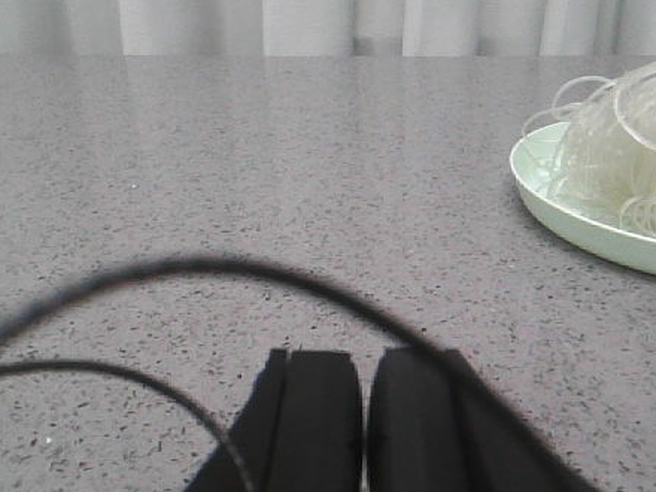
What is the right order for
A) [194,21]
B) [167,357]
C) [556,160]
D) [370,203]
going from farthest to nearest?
1. [194,21]
2. [370,203]
3. [556,160]
4. [167,357]

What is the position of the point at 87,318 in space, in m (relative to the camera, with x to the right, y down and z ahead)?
(-0.091, 0.027, 0.285)

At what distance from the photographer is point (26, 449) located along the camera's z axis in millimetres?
221

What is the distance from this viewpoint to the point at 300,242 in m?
0.338

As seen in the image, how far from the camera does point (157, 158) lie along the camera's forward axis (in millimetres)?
442

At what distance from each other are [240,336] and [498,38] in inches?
21.29

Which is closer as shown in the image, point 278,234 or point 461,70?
point 278,234

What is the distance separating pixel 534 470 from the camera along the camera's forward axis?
0.081 meters

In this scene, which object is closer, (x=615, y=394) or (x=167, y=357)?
(x=615, y=394)

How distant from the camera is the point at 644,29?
68.5 centimetres

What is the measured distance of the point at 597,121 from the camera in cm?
30.7

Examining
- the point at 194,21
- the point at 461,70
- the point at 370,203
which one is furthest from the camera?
the point at 194,21

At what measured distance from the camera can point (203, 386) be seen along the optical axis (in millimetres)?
244

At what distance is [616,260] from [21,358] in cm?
23.5

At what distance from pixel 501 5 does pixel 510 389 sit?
0.553m

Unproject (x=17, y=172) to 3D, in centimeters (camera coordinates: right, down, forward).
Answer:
(-17.6, -4.2, 42.8)

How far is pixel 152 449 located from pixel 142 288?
9.8 cm

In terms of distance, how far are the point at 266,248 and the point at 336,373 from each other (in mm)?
229

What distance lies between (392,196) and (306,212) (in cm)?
4.9

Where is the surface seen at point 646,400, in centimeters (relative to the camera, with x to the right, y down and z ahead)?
(10.1, 4.9, 23.0)

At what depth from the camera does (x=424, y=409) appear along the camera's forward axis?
0.102m

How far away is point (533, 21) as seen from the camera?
0.685 meters
